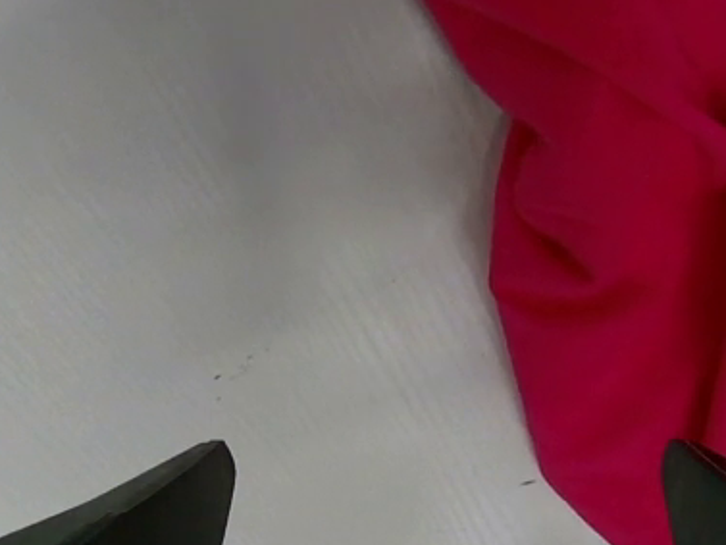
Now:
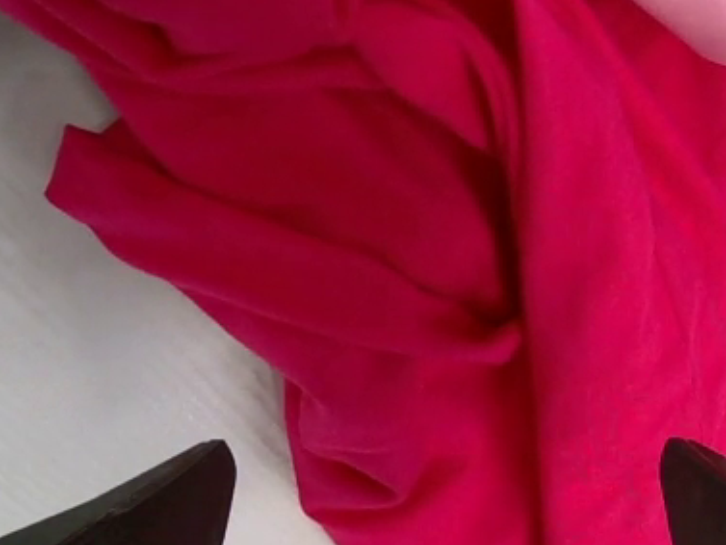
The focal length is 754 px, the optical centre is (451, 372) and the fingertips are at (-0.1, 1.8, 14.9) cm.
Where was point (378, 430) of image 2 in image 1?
[599, 196]
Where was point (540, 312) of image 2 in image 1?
out of view
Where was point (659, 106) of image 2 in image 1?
out of view
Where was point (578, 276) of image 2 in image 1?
out of view
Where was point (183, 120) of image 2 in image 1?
out of view
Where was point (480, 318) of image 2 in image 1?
[724, 119]
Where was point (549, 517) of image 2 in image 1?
out of view
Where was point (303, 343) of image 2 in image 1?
[552, 83]
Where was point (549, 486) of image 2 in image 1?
out of view
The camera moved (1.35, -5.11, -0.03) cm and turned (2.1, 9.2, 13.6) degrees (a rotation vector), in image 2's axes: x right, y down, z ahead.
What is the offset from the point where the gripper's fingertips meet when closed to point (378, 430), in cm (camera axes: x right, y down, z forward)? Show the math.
Match in image 1: (599, 196)
Lens distortion: small
Corrected for the turn = (599, 196) rotated by (-2.1, -9.2, -13.6) degrees = (435, 212)
Parallax in y = 212 - 430 = -218 px
Pixels from centre = 212 - 372 = -160 px
Depth = (focal length * move down - pixels from centre * move ahead) / parallax = (754 * (-5.11) - (-160) * (-0.03)) / (-218) = (-3852.94 - 4.8) / (-218) = -3857.74 / (-218) = 17.7 cm
Right of the camera = (x - centre x) * depth / focal length = (378 - 451) * 17.7 / 754 = -1.7 cm
Down from the camera = (y - centre y) * depth / focal length = (430 - 372) * 17.7 / 754 = 1.4 cm
From the fingertips = (right, down, depth) - fingertips = (-1.7, 1.4, 17.7) - (-0.1, 1.8, 14.9) = (-1.6, -0.4, 2.8) cm
Between the fingers? no
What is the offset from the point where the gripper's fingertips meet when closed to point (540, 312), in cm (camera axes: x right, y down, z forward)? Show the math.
Match in image 1: out of view, so can't triangulate
Depth by eye: about 17.9 cm
Right of the camera = (x - centre x) * depth / focal length = (540 - 451) * 17.9 / 754 = 2.1 cm
Down from the camera = (y - centre y) * depth / focal length = (312 - 372) * 17.9 / 754 = -1.4 cm
From the fingertips = (right, down, depth) - fingertips = (2.1, -1.4, 17.9) - (-0.1, 1.8, 14.9) = (2.2, -3.2, 3.0) cm
Between the fingers? no
